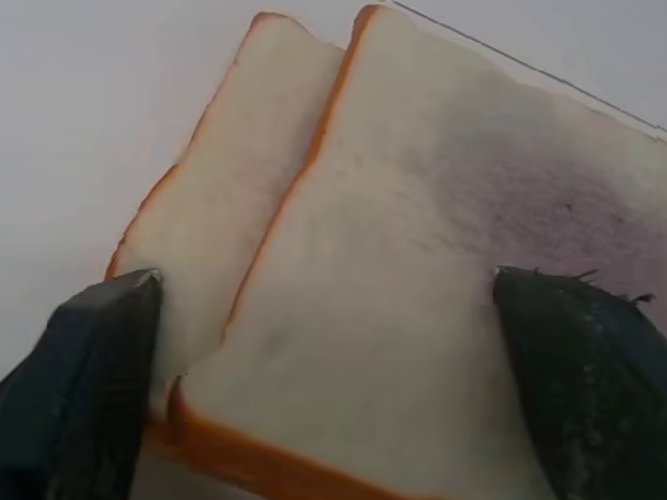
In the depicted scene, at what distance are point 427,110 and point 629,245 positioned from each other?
0.161 ft

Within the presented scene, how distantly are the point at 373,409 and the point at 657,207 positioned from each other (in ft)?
0.276

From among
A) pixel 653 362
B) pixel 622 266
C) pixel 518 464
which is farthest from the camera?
pixel 622 266

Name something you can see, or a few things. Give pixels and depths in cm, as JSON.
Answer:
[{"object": "purple stain", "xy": [563, 217], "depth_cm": 12.0}]

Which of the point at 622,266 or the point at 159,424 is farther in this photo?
the point at 622,266

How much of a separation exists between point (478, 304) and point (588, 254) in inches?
1.18

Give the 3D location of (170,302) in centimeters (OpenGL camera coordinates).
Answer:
(-2.6, -0.8, -9.1)

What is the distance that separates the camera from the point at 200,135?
110mm

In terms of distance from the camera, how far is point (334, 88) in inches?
4.71

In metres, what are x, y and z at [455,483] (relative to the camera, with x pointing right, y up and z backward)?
(0.017, -0.033, -0.084)

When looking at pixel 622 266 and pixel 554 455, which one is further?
pixel 622 266

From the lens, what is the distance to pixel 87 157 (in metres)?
0.120

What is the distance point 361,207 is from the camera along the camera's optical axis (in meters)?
0.104

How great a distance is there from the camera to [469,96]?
12.8 centimetres

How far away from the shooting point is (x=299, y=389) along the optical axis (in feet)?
0.271

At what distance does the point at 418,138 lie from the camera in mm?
117

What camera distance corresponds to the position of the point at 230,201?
0.343 feet
